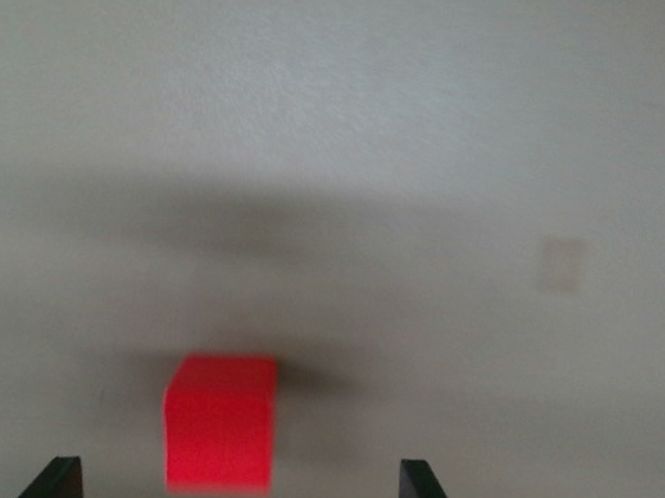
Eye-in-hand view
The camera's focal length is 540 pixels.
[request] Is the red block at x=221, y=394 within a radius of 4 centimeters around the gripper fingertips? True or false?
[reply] False.
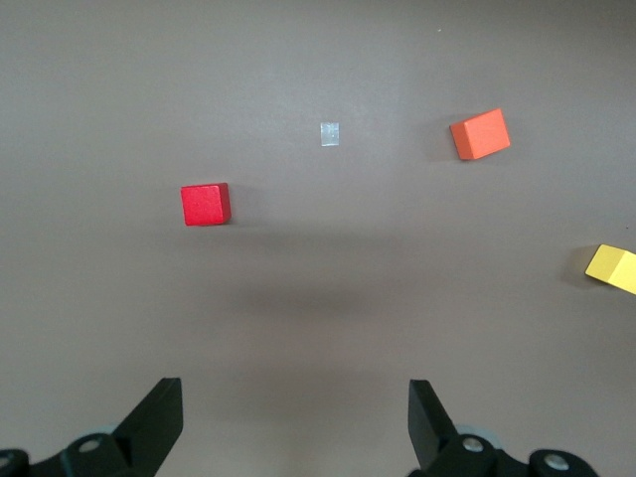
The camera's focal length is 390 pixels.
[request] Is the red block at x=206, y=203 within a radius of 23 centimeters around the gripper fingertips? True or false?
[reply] False.
